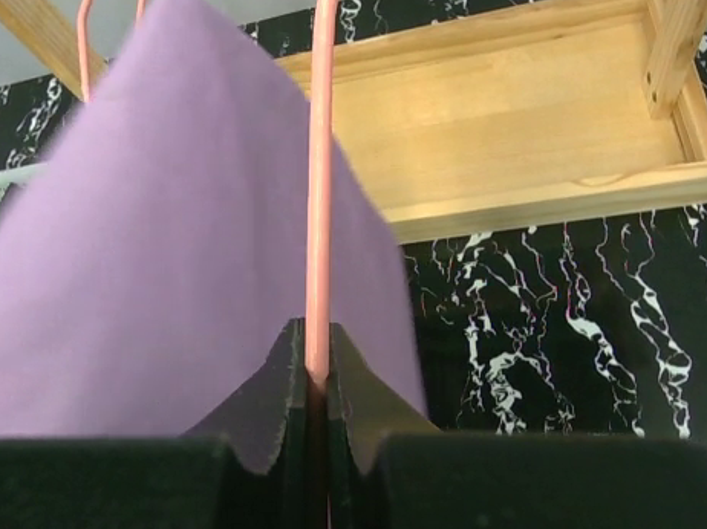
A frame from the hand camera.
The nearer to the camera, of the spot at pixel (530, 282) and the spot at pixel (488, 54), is the spot at pixel (530, 282).
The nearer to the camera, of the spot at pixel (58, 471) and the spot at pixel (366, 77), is the spot at pixel (58, 471).
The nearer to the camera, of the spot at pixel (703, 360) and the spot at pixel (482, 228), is the spot at pixel (703, 360).
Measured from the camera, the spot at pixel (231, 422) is 8 centimetres away.
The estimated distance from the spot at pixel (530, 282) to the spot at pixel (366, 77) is 31 centimetres.
